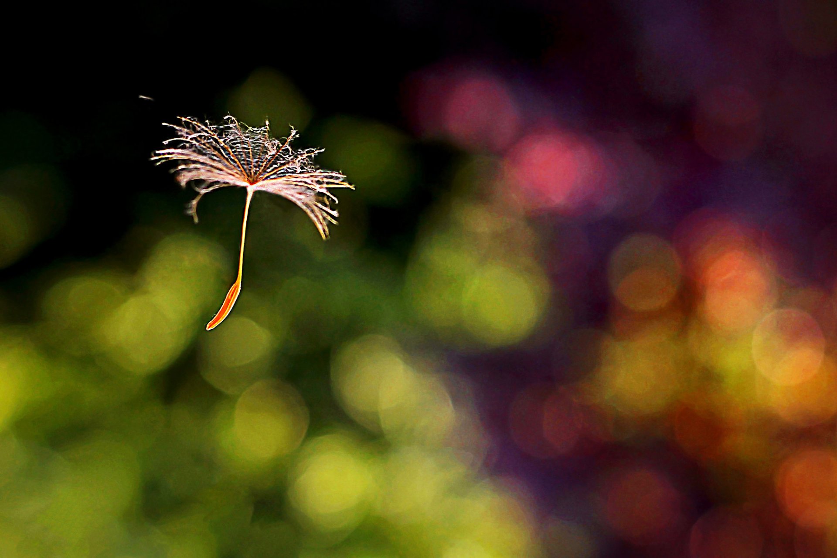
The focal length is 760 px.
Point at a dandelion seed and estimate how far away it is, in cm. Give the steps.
Location: (250, 173)
Edges: (167, 140), (335, 213)
Apparent span = √((335 − 167)² + (213 − 140)²) = 183 px
True span ≈ 1.2 cm
Distance from the camera = focal length × true span ÷ apparent span = 760 × 1.2 ÷ 183 = 5.0 cm
